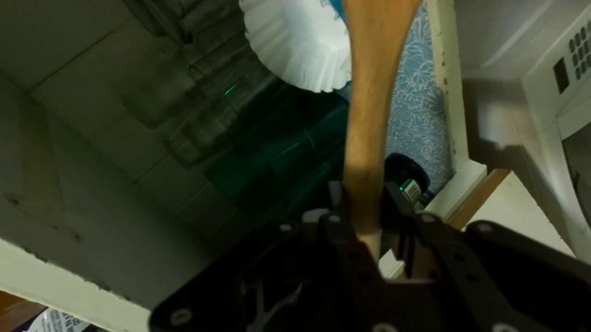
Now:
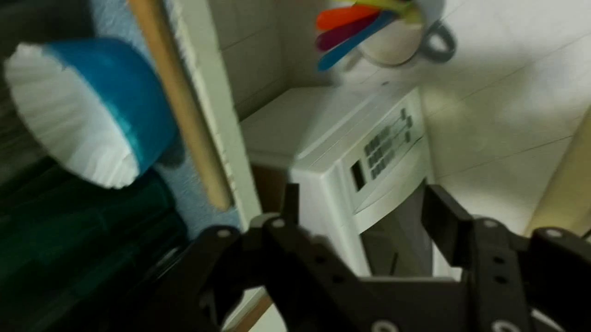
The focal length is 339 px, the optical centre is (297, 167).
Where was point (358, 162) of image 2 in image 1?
[561, 60]
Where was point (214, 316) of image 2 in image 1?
on the gripper
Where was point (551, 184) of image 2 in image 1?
out of view
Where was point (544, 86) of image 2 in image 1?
out of view
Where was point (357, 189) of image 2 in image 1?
[560, 91]
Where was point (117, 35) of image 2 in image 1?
out of view
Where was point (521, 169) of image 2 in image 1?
out of view
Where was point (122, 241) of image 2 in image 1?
[321, 159]
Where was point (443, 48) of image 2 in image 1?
out of view
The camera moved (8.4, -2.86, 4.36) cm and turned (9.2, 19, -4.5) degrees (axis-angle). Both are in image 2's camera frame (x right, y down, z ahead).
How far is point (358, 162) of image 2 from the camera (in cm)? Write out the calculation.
In image 1: (561, 60)
Lens distortion: small
Corrected for the turn = (561, 60) rotated by (-9.2, -19, 4.5) degrees = (412, 143)
Parallax in x = 412 − 358 = 54 px
Pixels from centre = 412 − 297 = 115 px
Depth = (focal length × move right − pixels from centre × move ahead) / parallax = (339 × 8.4 − 115 × 4.36) / 54 = (2847.6 − 501.4) / 54 = 2346.2 / 54 = 43.4 cm
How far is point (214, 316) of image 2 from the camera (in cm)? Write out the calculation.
In image 1: it moves with the camera, so can't triangulate
Depth ≈ 9.6 cm
